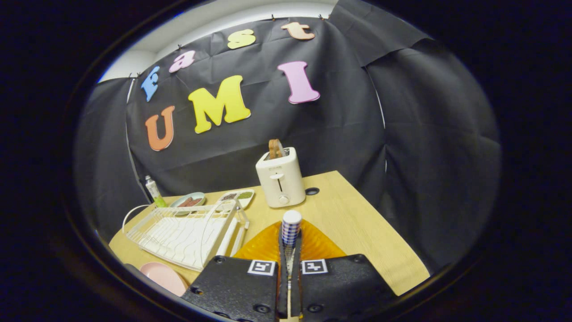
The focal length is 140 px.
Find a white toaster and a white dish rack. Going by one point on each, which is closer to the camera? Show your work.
White toaster: pixel (279, 170), depth ≈ 38.9 cm
White dish rack: pixel (185, 238), depth ≈ 27.1 cm
Comparison: 27.1 < 38.9
Closer: white dish rack
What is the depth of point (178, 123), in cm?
63.1
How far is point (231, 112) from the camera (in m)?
0.657
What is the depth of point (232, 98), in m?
0.637
